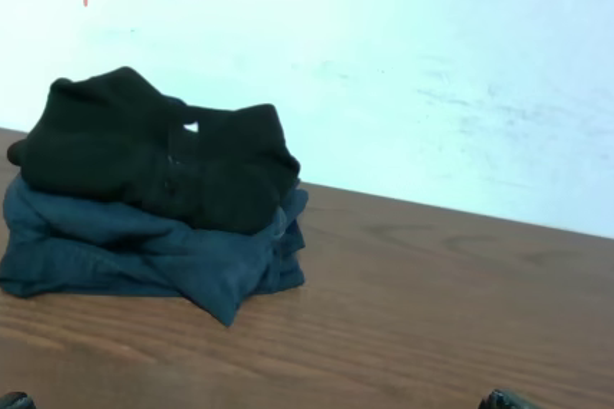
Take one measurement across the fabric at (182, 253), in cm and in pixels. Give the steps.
Physical size ≈ 23.1 cm
Endpoints: (7, 245), (295, 259)
Size in the image = √((295 − 7)² + (259 − 245)²) = 288 px
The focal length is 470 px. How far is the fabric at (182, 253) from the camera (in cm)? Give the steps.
Depth = focal length × physical size ÷ size in the image = 470 × 23.1 ÷ 288 = 37.7 cm
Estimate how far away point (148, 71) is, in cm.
54.5
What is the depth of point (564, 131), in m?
0.571
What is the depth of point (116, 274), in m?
0.355
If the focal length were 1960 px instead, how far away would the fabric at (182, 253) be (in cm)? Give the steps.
Depth = focal length × physical size ÷ size in the image = 1960 × 23.1 ÷ 288 = 157.2 cm
